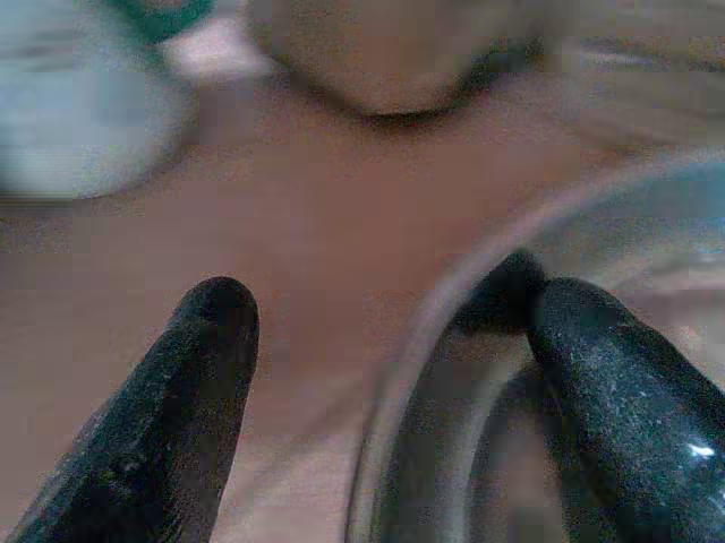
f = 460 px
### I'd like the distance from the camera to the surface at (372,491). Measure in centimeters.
8.9 cm

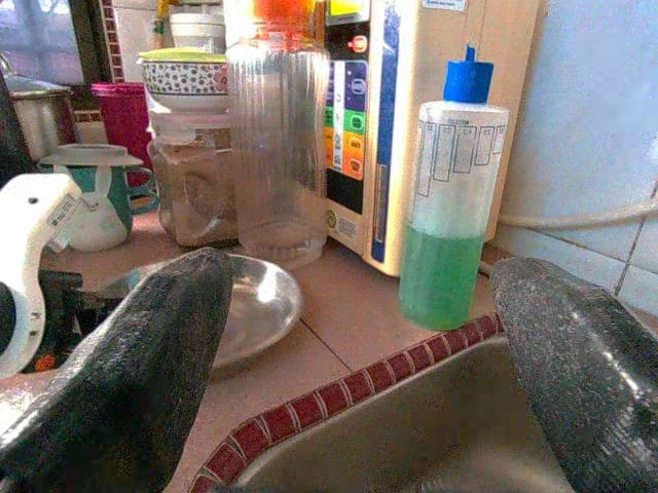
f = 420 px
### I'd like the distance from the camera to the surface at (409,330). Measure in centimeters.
33.3 cm

